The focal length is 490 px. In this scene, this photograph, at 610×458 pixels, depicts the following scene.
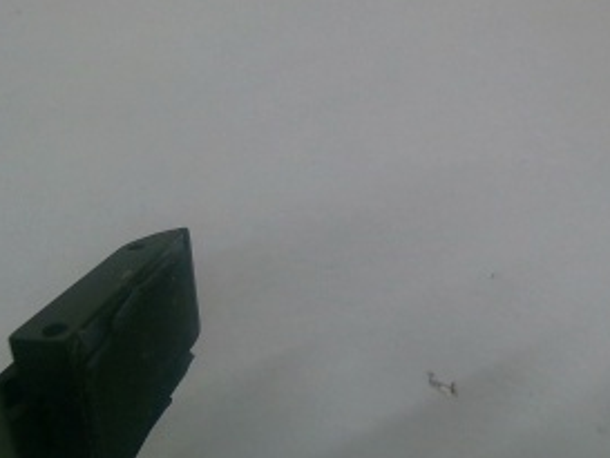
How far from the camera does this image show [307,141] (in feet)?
0.59

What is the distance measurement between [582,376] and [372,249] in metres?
0.07

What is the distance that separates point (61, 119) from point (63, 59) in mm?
45

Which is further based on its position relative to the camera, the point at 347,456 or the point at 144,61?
the point at 144,61

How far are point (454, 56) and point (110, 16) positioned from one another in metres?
0.17

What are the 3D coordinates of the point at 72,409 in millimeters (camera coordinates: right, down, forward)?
(-30, 23, 65)

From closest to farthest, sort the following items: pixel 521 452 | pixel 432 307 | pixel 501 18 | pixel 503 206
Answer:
pixel 521 452 → pixel 432 307 → pixel 503 206 → pixel 501 18

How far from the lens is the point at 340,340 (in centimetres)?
12.6

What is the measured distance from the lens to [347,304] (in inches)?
5.26

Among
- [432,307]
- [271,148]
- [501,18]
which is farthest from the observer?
[501,18]

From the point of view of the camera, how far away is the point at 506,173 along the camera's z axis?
6.57 inches

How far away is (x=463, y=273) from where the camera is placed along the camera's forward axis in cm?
13.9

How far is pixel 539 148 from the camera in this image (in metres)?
0.18

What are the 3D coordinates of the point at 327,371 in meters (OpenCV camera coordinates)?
(0.006, 0.036, 0.121)

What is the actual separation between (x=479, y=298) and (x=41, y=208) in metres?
0.14

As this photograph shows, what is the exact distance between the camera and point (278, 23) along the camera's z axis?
242mm

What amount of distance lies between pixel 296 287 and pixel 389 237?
3.4 centimetres

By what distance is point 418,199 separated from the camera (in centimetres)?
15.9

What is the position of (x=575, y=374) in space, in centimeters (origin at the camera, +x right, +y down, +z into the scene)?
(7.0, 3.8, 11.7)

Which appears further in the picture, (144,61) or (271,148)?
(144,61)

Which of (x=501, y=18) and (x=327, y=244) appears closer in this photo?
(x=327, y=244)

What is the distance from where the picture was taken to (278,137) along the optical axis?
18.3 cm

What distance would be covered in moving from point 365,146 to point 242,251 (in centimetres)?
6.3
